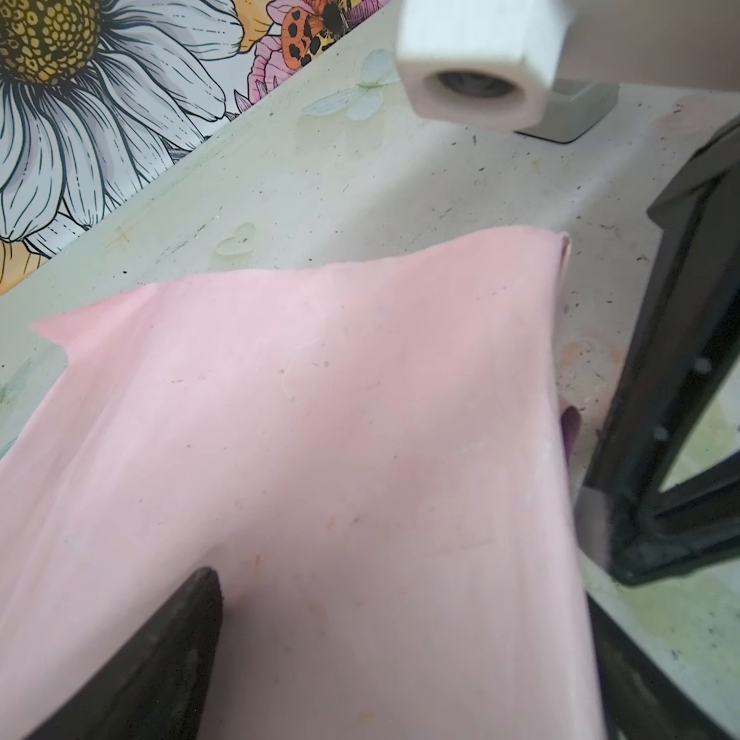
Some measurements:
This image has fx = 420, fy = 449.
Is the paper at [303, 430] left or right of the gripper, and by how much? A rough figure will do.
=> Roughly 2 centimeters left.
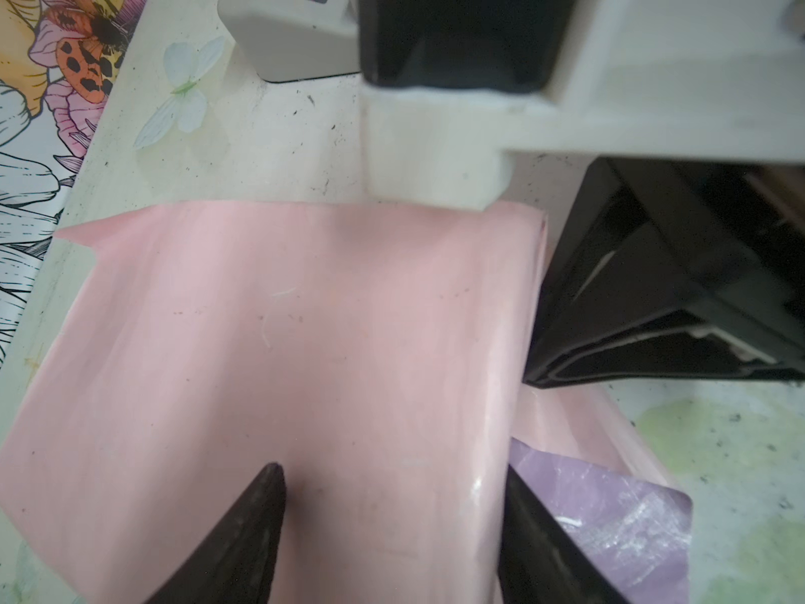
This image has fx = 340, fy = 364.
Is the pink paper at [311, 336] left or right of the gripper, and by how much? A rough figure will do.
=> Roughly 2 centimeters left.
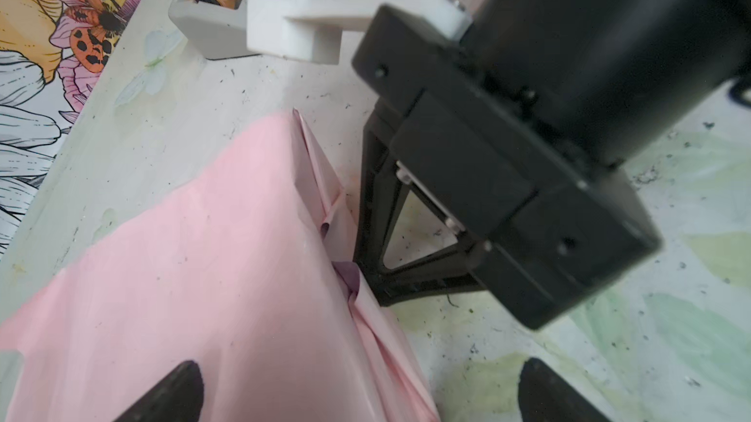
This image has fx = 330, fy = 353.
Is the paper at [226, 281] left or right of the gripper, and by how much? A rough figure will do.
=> Roughly 5 centimeters left.
